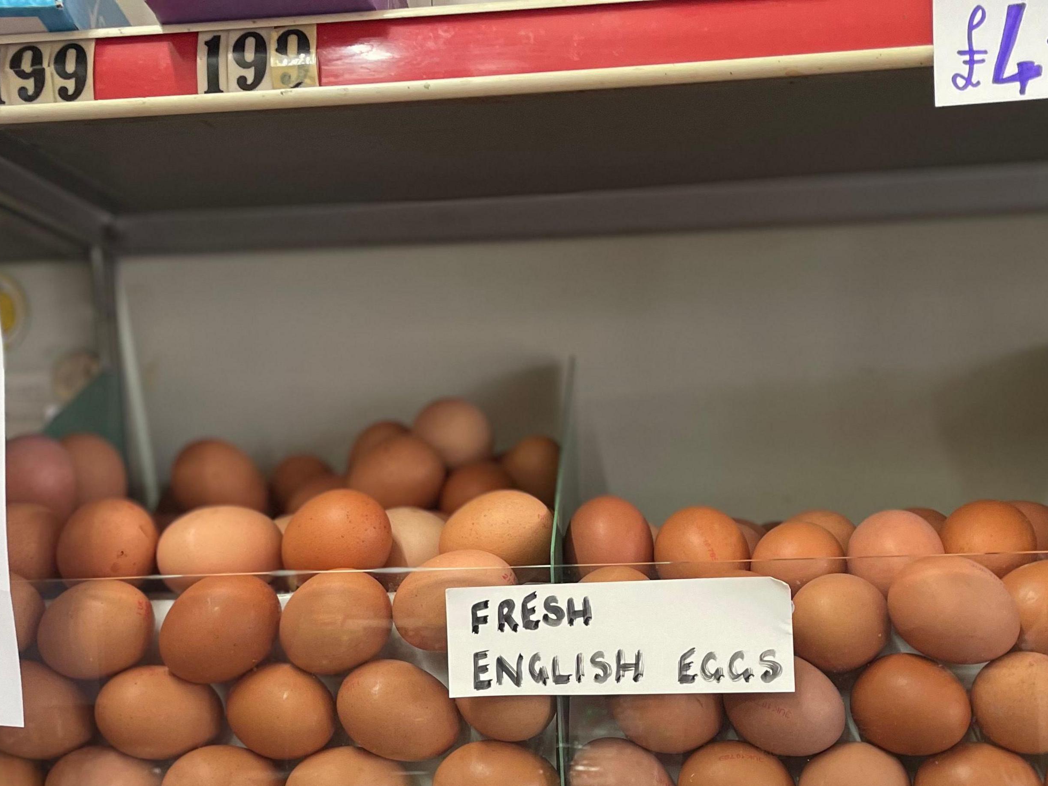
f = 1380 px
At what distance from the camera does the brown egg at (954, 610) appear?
57.6 cm
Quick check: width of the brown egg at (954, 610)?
4.4 cm
